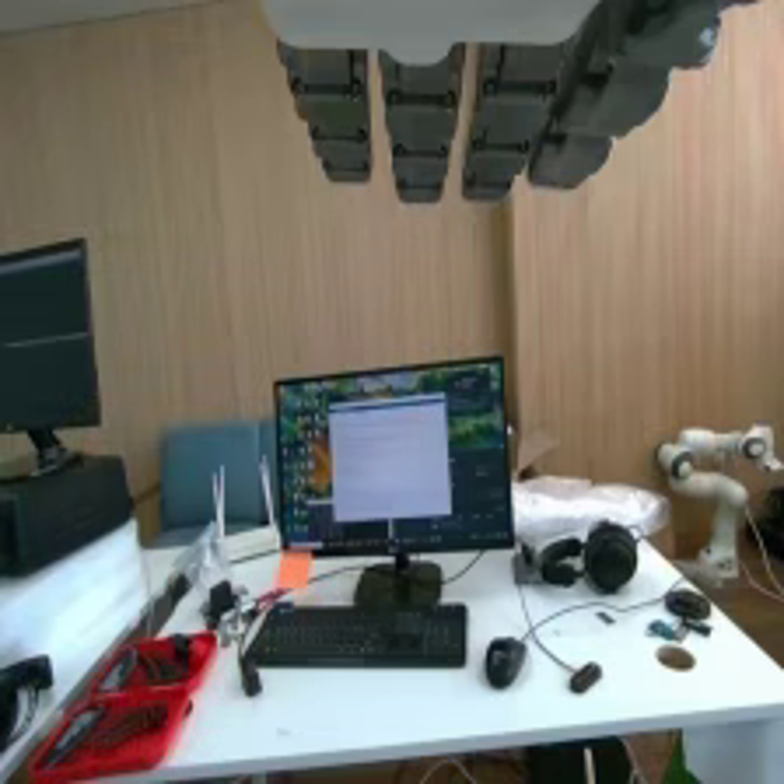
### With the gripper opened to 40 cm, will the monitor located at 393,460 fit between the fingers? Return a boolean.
False

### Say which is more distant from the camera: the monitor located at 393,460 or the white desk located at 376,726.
The monitor.

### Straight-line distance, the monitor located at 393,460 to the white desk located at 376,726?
Approximately 42.7 cm.

